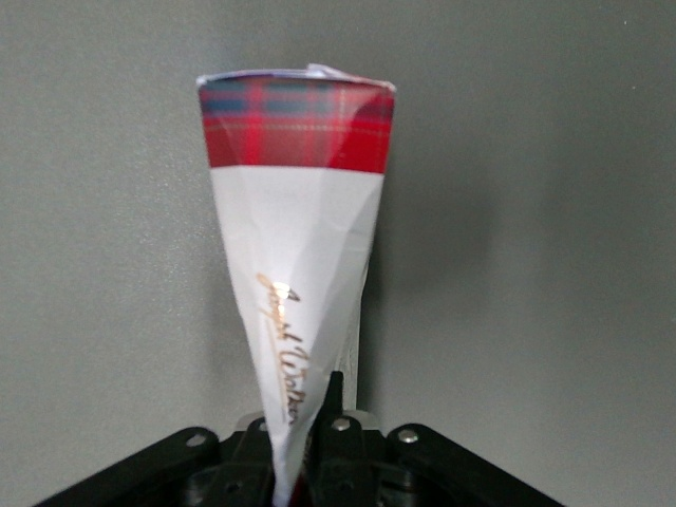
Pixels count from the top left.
How far from the camera would you say the spot at (x=260, y=421) is?
4.7 inches
The box seen at (x=297, y=243) — depth?
3.9 inches
From this vantage point, how far off is the spot at (x=506, y=147)?
8.2 inches
Where along the depth axis is the spot at (x=39, y=438), counting from the camera?
8.1 inches
